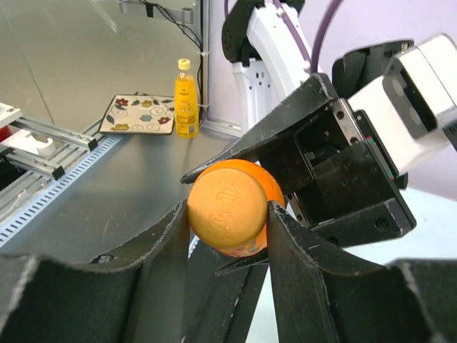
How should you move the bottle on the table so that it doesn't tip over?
Grip it firmly around the body and keep it upright as you lift it.
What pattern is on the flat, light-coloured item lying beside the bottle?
A floral-looking pattern
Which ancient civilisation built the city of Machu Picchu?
The Inca civilisation built Machu Picchu in the 15th century.
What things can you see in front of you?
I can see a round orange object held between grippers, another robot arm, a bottle, a patterned flat item and a metal rail on a grey table.
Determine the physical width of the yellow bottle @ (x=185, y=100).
About 6.1 cm
